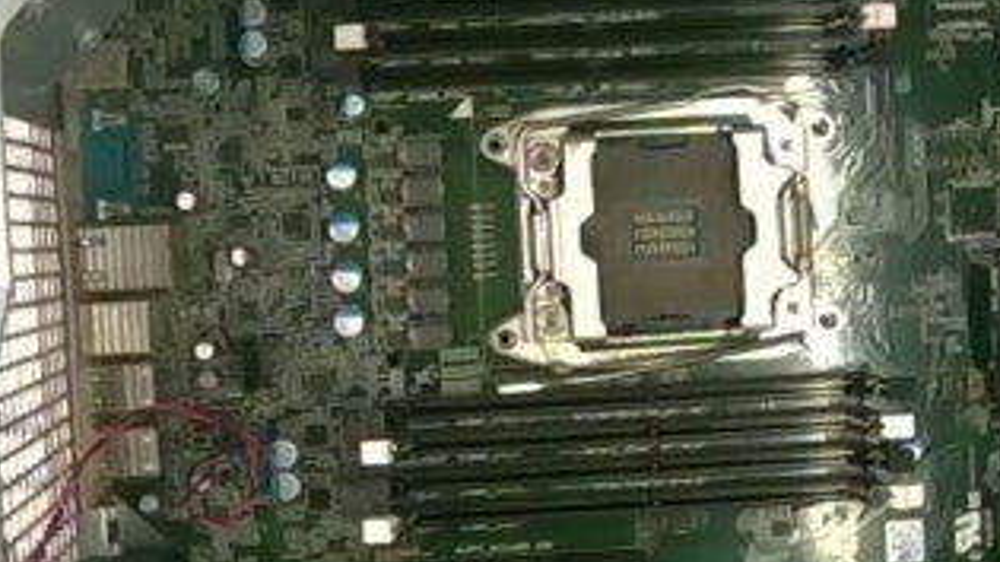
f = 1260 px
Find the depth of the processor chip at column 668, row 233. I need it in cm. The processor chip at column 668, row 233 sits 35.9 cm from the camera.
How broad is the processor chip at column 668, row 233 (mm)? The physical width of the processor chip at column 668, row 233 comes out to 50 mm.
